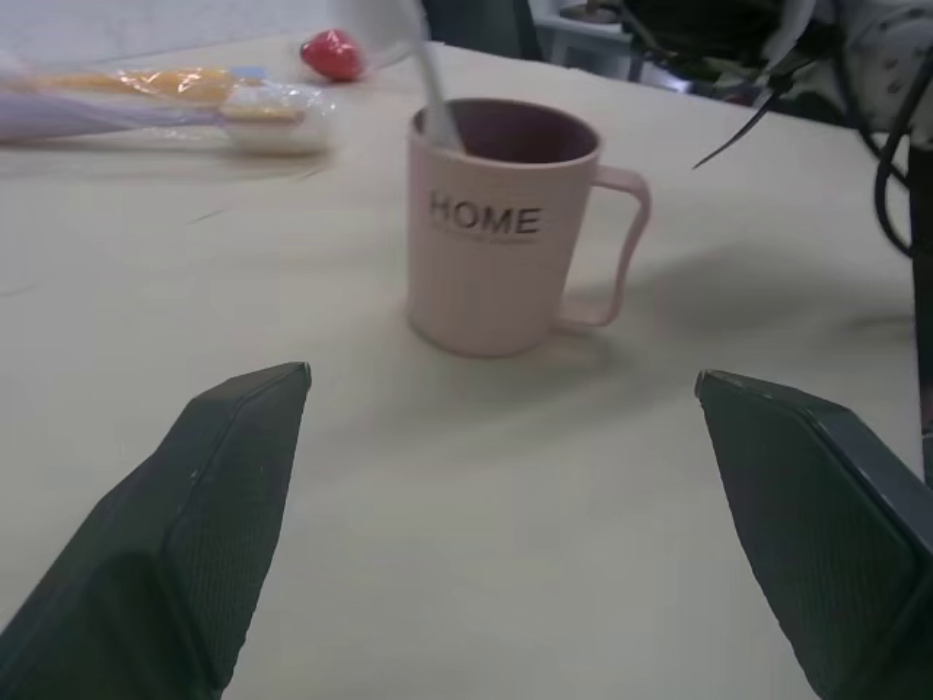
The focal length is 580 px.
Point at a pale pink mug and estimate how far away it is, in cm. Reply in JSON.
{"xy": [493, 212], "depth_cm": 22.3}
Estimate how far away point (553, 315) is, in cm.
27.8
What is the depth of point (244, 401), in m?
0.075
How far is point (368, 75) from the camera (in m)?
0.664
